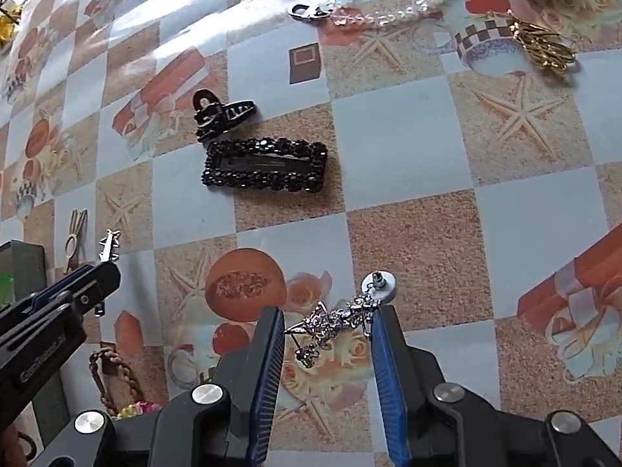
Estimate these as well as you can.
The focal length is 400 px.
What would you say the width of the black beaded barrette at pixel (251, 162) is?
Answer: roughly 0.029 m
What distance separates the black clip at pixel (212, 116) from the camera?
Answer: roughly 0.220 m
